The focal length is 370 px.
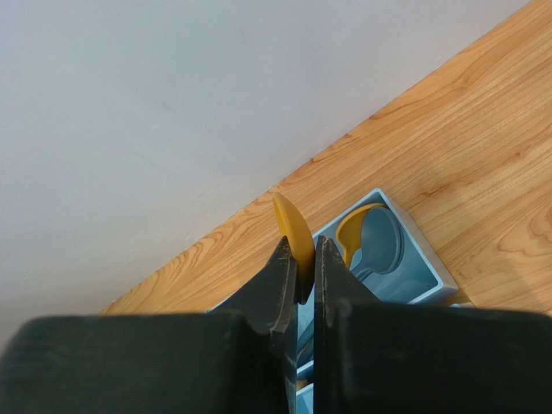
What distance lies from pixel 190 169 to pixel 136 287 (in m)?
0.22

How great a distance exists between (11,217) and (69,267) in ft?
0.34

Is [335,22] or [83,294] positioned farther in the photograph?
[83,294]

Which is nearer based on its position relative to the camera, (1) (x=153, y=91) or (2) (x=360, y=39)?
(1) (x=153, y=91)

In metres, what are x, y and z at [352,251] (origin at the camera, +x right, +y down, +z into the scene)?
(0.055, 0.032, 0.261)

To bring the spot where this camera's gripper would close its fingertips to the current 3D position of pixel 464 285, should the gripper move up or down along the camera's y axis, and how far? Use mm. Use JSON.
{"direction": "down", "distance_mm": 41}

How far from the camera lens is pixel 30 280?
0.36 m

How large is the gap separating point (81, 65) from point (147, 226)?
0.602ft

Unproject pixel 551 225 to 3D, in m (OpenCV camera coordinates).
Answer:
(0.190, 0.012, 0.239)

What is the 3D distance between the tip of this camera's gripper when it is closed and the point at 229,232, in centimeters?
25.1

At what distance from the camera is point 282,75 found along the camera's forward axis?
24.6cm

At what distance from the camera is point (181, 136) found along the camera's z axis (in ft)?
0.86

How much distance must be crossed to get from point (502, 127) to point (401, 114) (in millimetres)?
81

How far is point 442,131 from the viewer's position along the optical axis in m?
0.29

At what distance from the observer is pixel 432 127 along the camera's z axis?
296 millimetres

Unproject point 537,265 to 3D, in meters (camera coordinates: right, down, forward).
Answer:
(0.180, 0.041, 0.240)

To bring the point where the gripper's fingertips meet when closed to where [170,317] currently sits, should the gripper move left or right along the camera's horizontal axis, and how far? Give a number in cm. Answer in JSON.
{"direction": "left", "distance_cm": 2.1}

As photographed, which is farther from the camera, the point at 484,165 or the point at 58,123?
the point at 484,165

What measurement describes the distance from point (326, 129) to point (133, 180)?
16.2 cm

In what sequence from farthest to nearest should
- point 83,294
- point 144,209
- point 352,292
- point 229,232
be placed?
point 83,294 > point 229,232 > point 144,209 > point 352,292

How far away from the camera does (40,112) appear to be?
0.21 meters

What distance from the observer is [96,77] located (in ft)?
0.65

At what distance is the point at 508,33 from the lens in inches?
10.87

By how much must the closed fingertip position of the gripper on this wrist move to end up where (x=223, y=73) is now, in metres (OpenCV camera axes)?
(-0.043, -0.098, 0.078)

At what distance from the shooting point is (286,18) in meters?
0.21

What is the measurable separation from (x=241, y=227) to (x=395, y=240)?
196 mm

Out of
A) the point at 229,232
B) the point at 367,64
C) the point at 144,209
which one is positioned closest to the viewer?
the point at 367,64
